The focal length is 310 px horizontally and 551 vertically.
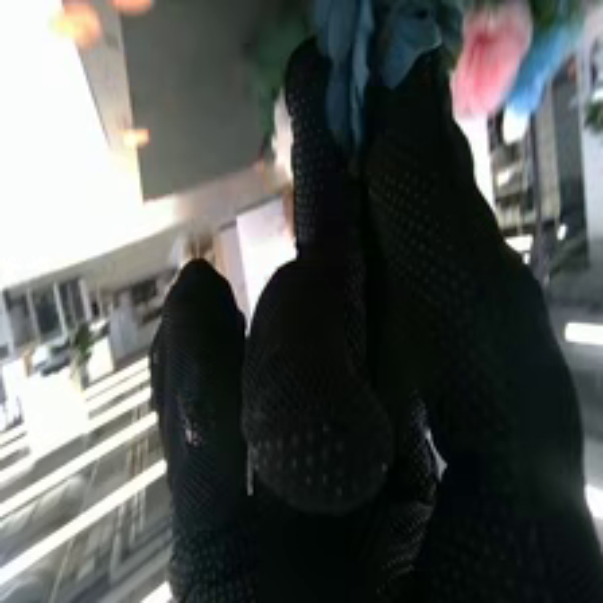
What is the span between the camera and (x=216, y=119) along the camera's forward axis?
0.18 meters

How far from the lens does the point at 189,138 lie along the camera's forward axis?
18.7cm

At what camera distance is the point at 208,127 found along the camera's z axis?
186mm

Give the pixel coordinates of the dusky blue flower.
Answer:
(407,49)
